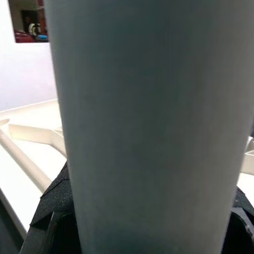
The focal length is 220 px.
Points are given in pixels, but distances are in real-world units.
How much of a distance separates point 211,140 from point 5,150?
1.124ft

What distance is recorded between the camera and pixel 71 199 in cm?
6.5

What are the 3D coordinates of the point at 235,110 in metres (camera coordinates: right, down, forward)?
(0.024, -0.004, 0.049)

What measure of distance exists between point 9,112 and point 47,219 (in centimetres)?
42.1

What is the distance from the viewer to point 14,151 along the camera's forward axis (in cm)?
30.7

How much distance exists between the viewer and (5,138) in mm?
333

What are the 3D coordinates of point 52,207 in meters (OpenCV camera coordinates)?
(-0.022, 0.024, 0.063)

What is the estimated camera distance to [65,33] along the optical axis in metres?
0.045

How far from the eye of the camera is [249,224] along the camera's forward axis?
0.212ft

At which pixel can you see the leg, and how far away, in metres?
(158, 122), 0.047 metres

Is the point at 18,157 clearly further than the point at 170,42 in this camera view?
Yes

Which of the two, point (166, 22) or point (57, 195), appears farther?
point (57, 195)

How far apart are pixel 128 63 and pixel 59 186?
0.048 m

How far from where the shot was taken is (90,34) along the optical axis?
4.3cm

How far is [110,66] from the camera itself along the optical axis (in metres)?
0.044

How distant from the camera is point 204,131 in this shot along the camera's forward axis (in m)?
0.049

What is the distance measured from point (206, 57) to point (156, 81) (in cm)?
1.1

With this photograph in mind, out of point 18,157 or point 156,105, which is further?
point 18,157
